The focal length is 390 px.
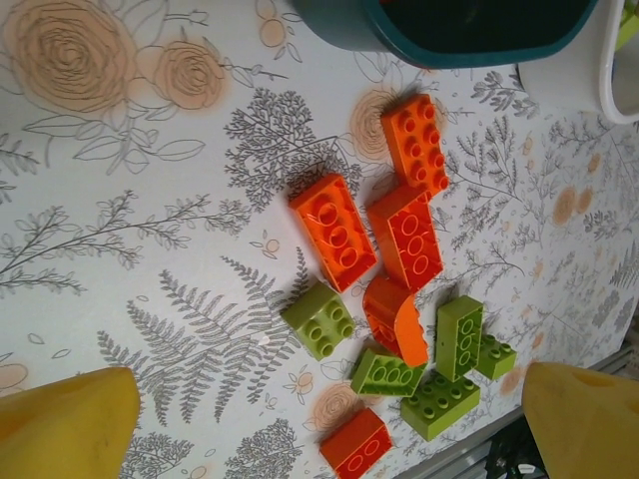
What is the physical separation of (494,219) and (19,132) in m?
0.309

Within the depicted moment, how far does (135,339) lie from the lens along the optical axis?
183 mm

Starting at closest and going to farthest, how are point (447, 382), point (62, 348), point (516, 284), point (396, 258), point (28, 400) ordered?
point (28, 400), point (62, 348), point (396, 258), point (447, 382), point (516, 284)

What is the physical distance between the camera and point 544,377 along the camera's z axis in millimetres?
86

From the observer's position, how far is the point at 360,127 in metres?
0.216

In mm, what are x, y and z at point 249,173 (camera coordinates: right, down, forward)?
(-36, -32, 189)

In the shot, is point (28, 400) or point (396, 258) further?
point (396, 258)

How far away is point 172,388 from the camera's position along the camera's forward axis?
202 millimetres

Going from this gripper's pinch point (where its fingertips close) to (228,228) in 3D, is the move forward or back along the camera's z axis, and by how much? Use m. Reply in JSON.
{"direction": "forward", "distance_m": 0.098}

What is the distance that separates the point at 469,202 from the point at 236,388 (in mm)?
209

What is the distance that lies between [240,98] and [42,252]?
103 millimetres

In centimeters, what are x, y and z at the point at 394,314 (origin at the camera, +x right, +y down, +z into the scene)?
(4.4, 4.6, 23.7)

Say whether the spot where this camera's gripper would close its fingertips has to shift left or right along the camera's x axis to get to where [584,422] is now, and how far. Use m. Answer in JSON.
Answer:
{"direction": "right", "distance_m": 0.048}

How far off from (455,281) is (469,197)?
70 mm

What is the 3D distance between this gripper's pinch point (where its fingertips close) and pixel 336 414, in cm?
21.2

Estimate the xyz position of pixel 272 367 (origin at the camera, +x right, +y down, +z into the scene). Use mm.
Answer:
(-31, 77, 235)

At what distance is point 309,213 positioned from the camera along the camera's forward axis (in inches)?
8.09

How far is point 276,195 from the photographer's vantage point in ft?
0.657

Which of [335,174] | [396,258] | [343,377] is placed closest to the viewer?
[335,174]

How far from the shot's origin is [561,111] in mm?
325

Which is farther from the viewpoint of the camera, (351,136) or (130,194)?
(351,136)

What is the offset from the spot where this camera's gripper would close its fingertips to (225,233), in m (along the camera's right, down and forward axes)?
(-0.050, -0.038, 0.098)

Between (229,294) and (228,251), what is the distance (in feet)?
0.079

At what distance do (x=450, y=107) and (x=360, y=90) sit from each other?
7.5 centimetres

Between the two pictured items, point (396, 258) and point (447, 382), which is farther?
point (447, 382)

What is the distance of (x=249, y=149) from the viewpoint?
0.185 meters

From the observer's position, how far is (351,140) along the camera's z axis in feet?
0.708
